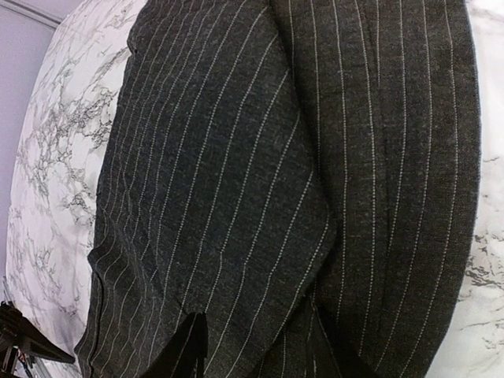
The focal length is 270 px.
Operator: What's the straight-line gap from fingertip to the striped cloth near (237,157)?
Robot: 6.8cm.
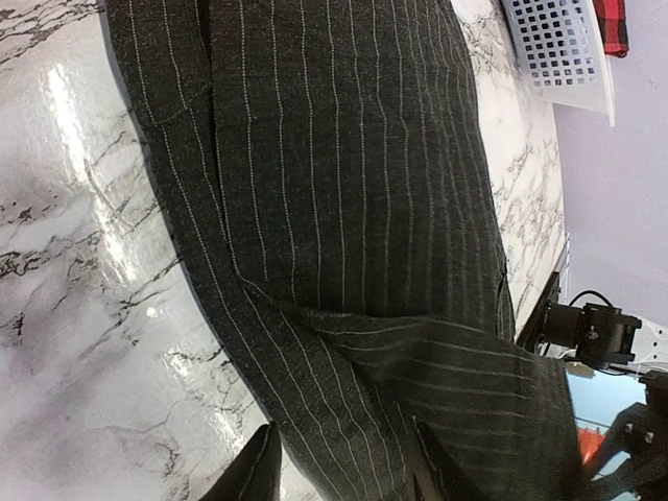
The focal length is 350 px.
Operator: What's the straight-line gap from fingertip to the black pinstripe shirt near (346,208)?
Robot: 9.3cm.
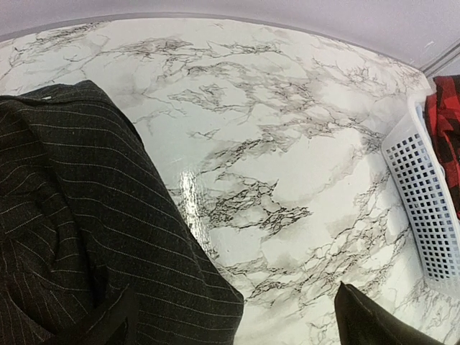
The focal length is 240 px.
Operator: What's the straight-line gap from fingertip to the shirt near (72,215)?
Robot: 12.6cm.
